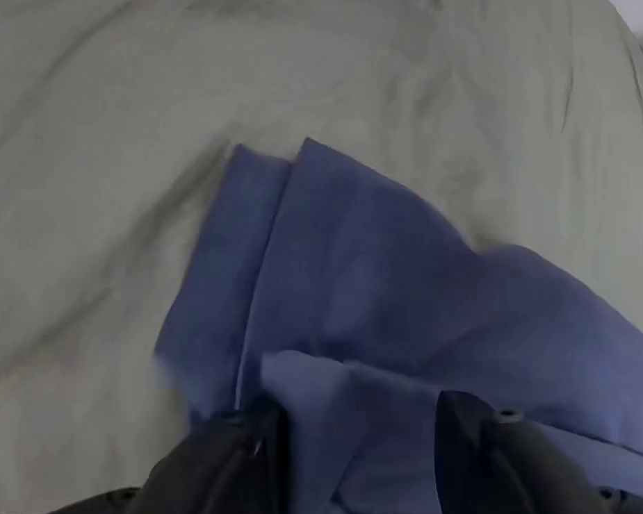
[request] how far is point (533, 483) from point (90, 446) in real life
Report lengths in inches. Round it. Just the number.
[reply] 4
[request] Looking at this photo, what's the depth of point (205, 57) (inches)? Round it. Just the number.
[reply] 5
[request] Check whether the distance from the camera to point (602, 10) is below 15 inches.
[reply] no
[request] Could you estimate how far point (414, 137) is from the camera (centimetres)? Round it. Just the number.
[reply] 17
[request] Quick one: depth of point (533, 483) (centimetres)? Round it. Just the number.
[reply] 6
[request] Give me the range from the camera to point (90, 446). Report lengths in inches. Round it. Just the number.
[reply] 4
